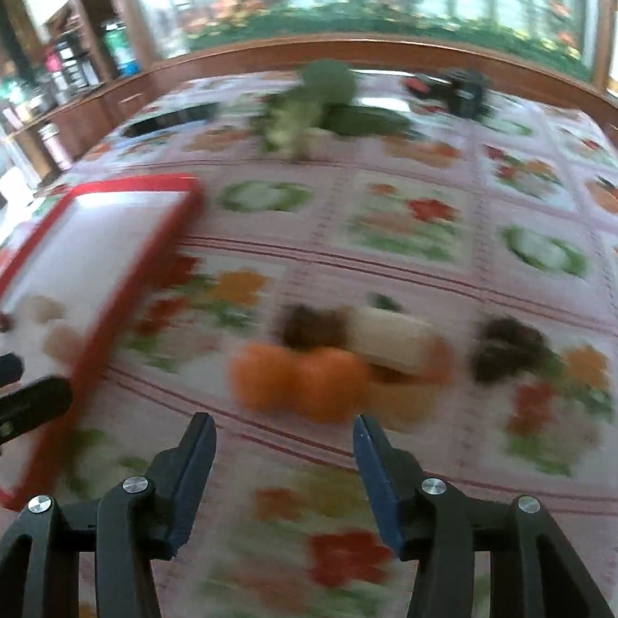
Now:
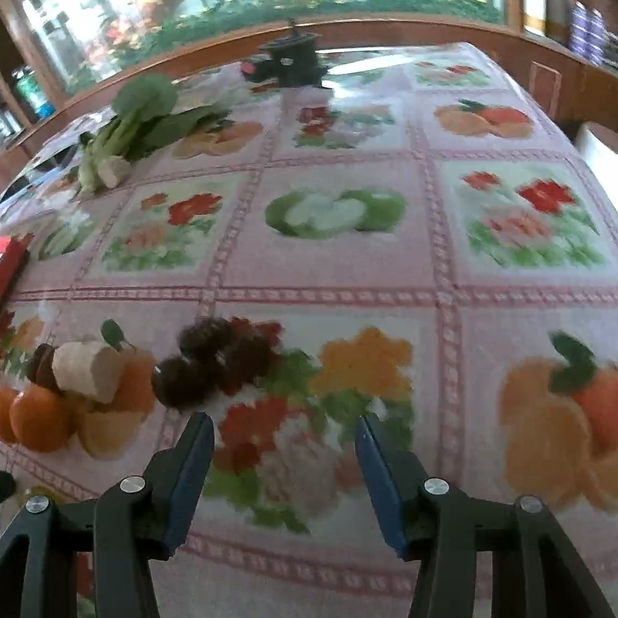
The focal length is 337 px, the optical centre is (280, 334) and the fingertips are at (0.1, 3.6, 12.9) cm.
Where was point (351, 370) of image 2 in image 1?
[581, 368]
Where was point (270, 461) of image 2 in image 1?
[547, 426]
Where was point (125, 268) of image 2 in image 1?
[380, 247]
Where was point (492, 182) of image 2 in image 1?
out of view
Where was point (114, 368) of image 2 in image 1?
[431, 342]
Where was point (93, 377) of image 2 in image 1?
[421, 349]
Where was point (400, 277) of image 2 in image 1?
[596, 312]
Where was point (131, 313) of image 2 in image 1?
[403, 292]
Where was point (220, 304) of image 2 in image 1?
[494, 305]
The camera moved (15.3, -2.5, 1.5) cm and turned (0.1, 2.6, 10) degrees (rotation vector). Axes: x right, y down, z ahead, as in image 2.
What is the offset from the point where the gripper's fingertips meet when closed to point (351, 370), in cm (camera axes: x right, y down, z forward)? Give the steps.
In image 1: (581, 368)
Lens distortion: too large to triangulate
Depth by eye ~ 14.0 cm
Right of the camera = (x - centre x) * depth / focal length = (351 - 280) * 14.0 / 337 = 2.9 cm
Down from the camera = (y - centre y) * depth / focal length = (370 - 334) * 14.0 / 337 = 1.5 cm
From the fingertips = (right, down, depth) - fingertips = (2.9, 1.5, 14.0) - (0.1, 3.6, 12.9) = (2.8, -2.1, 1.1) cm
Is that point where the fingertips would close? no
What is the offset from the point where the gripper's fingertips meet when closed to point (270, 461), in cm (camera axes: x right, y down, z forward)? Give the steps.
In image 1: (547, 426)
Lens distortion: too large to triangulate
Depth by eye ~ 12.9 cm
Right of the camera ~ -0.4 cm
Down from the camera ~ 5.1 cm
From the fingertips = (right, down, depth) - fingertips = (-0.4, 5.1, 12.9) - (0.1, 3.6, 12.9) = (-0.5, 1.5, 0.0) cm
Is that point where the fingertips would close? maybe
